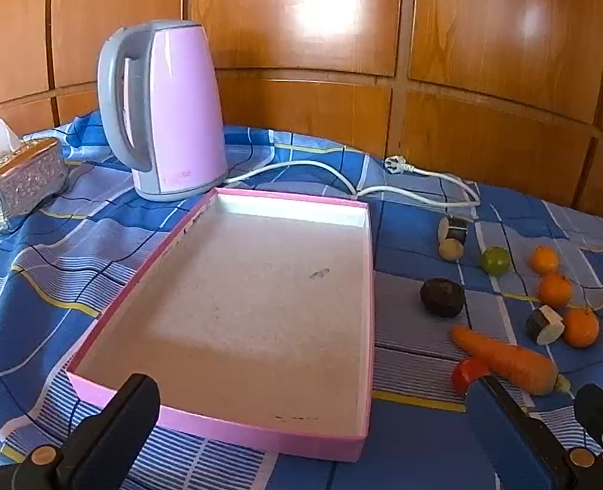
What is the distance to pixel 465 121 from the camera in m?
0.557

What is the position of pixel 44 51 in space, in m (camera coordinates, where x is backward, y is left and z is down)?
(-0.612, 0.596, -0.459)

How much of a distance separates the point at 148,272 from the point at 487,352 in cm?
27.9

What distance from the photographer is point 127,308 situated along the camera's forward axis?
258mm

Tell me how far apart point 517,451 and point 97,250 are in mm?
395

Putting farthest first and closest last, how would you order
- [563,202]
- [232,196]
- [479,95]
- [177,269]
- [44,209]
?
[563,202] > [479,95] > [44,209] > [232,196] > [177,269]

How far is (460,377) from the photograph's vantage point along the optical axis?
0.729ft

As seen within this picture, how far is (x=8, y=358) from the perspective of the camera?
20.9 cm

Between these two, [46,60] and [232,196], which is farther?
[46,60]

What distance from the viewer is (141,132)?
16.41 inches

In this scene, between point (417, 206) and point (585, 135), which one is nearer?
point (417, 206)

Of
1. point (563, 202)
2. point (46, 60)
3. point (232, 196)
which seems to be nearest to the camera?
point (232, 196)

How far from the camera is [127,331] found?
9.91 inches

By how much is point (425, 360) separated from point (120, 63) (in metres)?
0.426

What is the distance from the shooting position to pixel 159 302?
0.954ft

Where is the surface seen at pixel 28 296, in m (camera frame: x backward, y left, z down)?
(-0.275, 0.258, 0.044)

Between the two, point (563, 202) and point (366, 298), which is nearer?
point (366, 298)

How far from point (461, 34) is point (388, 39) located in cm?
12.2

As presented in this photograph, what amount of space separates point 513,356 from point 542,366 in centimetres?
2.5

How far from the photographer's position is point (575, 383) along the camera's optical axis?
0.718 feet

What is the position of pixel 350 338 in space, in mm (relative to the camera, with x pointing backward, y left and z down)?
(-270, -36, 70)

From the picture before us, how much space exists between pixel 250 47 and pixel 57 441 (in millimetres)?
614

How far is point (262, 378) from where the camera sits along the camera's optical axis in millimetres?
232
